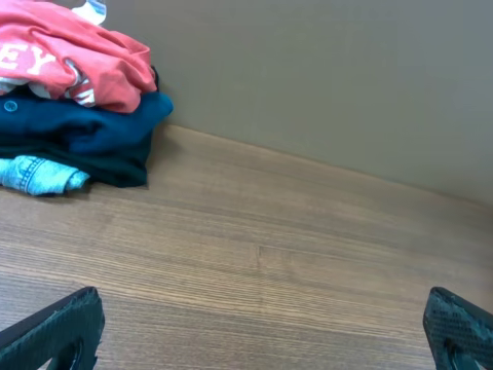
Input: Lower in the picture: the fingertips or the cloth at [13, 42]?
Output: The fingertips.
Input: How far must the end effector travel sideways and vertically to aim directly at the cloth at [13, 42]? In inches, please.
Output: 10.4 in to the left and 2.2 in up.
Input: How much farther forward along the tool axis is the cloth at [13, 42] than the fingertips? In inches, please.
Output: 12.0 in.
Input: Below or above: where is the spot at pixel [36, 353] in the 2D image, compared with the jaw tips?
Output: Below.
